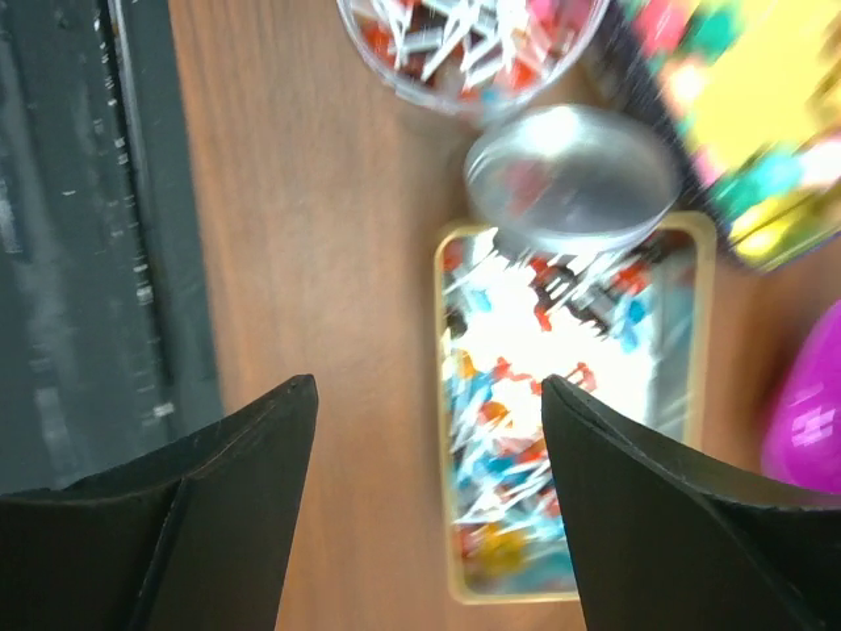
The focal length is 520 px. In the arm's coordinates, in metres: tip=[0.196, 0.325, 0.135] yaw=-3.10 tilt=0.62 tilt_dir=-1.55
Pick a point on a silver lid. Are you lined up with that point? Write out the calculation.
Silver lid: pixel (570, 178)
Where the gripper would land if it went straight down: (424, 297)
Error right in the picture: about 0.061 m
Error up in the picture: about 0.060 m
Picture right, in the arm's axes = (cos(yaw), sin(yaw)) = (cos(-3.10), sin(-3.10)) = (-0.999, -0.042)
Picture up, in the arm's axes = (-sin(yaw), cos(yaw)) = (0.042, -0.999)
Move = error right * picture right + error up * picture up = 0.061 * (-0.999, -0.042) + 0.060 * (0.042, -0.999) = (-0.058, -0.063) m
New position = tip + move = (0.196, 0.325) + (-0.058, -0.063) = (0.138, 0.262) m
Distance to move = sqrt((-0.058)^2 + (-0.063)^2) = 0.086 m
Lined up (within 0.02 m)? 0.086 >= 0.02, so no
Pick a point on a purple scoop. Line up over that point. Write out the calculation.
Purple scoop: pixel (802, 450)
Where the gripper would land if it went straight down: (424, 297)
Error right in the picture: about 0.199 m
Error up in the picture: about -0.076 m
Picture right, in the arm's axes = (cos(yaw), sin(yaw)) = (cos(-3.10), sin(-3.10)) = (-0.999, -0.042)
Picture up, in the arm's axes = (-sin(yaw), cos(yaw)) = (0.042, -0.999)
Move = error right * picture right + error up * picture up = 0.199 * (-0.999, -0.042) + (-0.076) * (0.042, -0.999) = (-0.202, 0.068) m
New position = tip + move = (0.196, 0.325) + (-0.202, 0.068) = (-0.006, 0.393) m
Distance to move = sqrt((-0.202)^2 + 0.068^2) = 0.213 m
Lined up before moving (within 0.02 m)? 0.213 >= 0.02, so no
